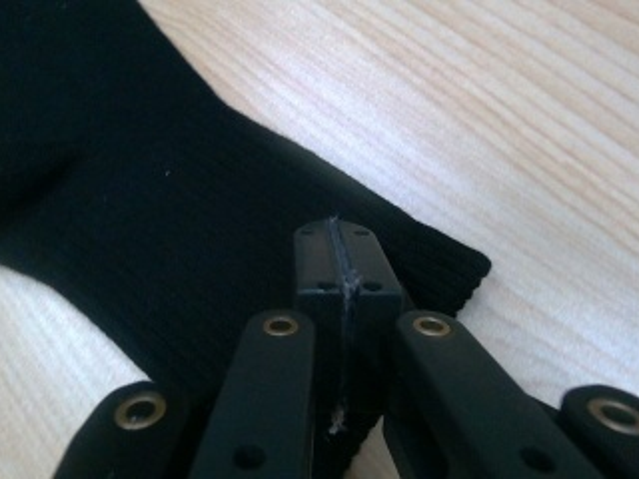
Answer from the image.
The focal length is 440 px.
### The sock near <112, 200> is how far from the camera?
0.110 m

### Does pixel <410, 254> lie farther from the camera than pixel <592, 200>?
no

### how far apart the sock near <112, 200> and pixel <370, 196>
0.069 m

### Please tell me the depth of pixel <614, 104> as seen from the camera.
0.133 m

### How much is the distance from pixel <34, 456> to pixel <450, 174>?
0.132 m

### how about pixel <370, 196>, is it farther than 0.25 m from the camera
no

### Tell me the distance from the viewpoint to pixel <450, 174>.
0.126 m

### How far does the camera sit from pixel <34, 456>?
0.102 m

